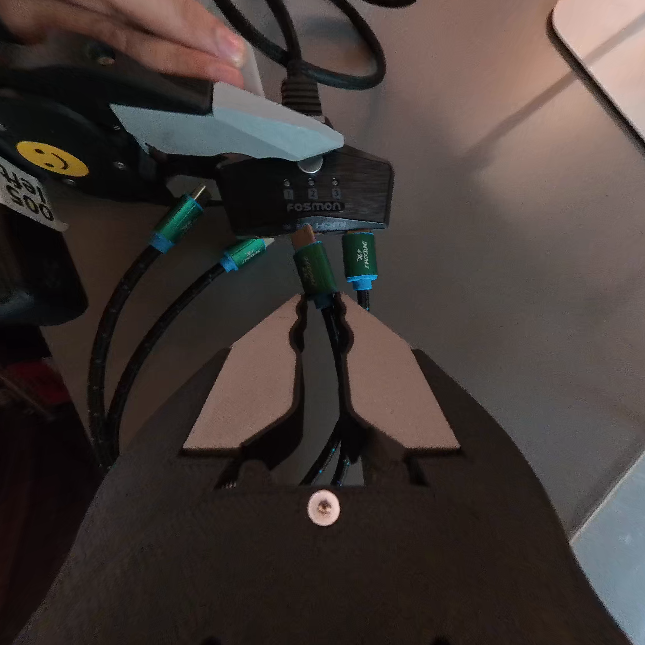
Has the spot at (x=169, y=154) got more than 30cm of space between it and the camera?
nope

